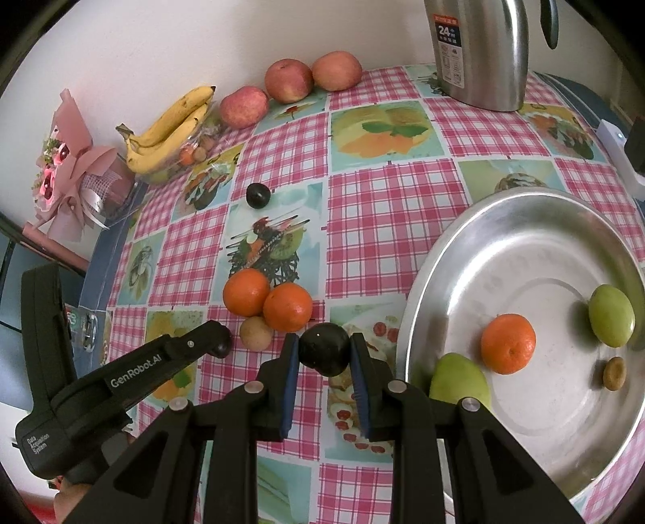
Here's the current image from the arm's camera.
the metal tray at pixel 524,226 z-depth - 13.6 cm.
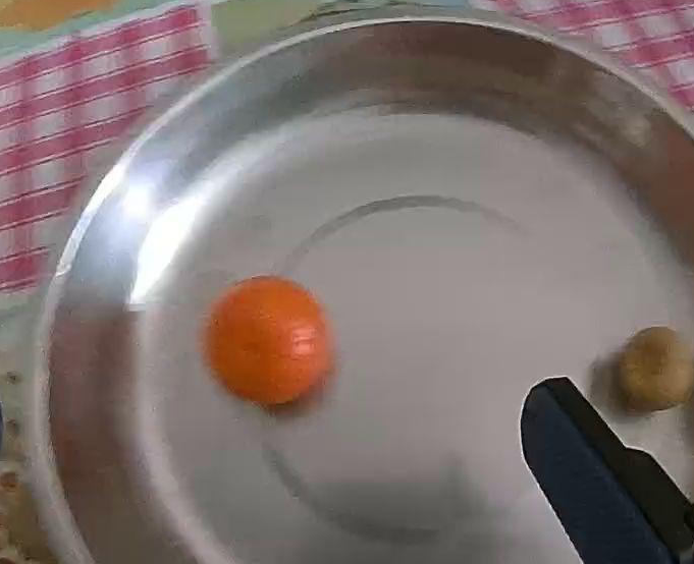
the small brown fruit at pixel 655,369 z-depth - 16.7 cm.
